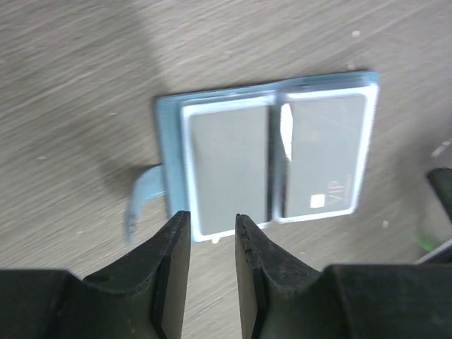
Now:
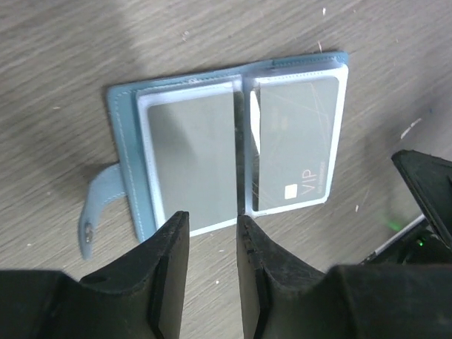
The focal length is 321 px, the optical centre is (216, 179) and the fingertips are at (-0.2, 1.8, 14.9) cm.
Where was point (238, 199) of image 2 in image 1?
[266, 205]
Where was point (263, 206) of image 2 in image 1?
[290, 213]
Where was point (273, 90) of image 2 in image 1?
[304, 105]
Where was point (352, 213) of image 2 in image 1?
[380, 228]
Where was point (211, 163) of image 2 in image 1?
[244, 170]
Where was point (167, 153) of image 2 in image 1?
[204, 158]
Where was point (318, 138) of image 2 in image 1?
[345, 151]
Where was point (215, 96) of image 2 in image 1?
[250, 109]
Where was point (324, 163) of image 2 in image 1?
[350, 175]
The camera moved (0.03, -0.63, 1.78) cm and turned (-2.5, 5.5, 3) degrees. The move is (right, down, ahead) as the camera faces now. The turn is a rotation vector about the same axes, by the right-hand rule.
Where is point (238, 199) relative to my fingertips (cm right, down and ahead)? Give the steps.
In image 1: (266, 205)
Lens distortion: small
Corrected for the turn = (266, 205) rotated by (2.5, -5.5, -3) degrees = (236, 189)
Disparity in y = 189 - 199 = -10 px
Pixels from centre = 189 - 179 = 10 px
Depth = (focal length * move down - pixels from centre * move ahead) / disparity = (321 * (-0.63) - 10 * 1.78) / (-10) = (-202.23 - 17.8) / (-10) = -220.03 / (-10) = 22.0 cm
Right of the camera = (x - centre x) * depth / focal length = (238 - 216) * 22.0 / 321 = 1.5 cm
Down from the camera = (y - centre y) * depth / focal length = (199 - 179) * 22.0 / 321 = 1.4 cm
From the fingertips = (right, down, depth) - fingertips = (1.5, 1.4, 22.0) - (-0.2, 1.8, 14.9) = (1.7, -0.4, 7.1) cm
Between the fingers? no
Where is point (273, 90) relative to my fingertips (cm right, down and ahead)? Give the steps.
In image 1: (304, 105)
Lens distortion: small
Corrected for the turn = (304, 105) rotated by (2.5, -5.5, -3) degrees = (268, 88)
Disparity in x = 268 - 273 = -5 px, too small to triangulate
Depth by eye ~ 17.9 cm
Right of the camera = (x - centre x) * depth / focal length = (273 - 216) * 17.9 / 321 = 3.2 cm
Down from the camera = (y - centre y) * depth / focal length = (90 - 179) * 17.9 / 321 = -5.0 cm
From the fingertips = (right, down, depth) - fingertips = (3.2, -5.0, 17.9) - (-0.2, 1.8, 14.9) = (3.4, -6.8, 3.0) cm
Between the fingers? no
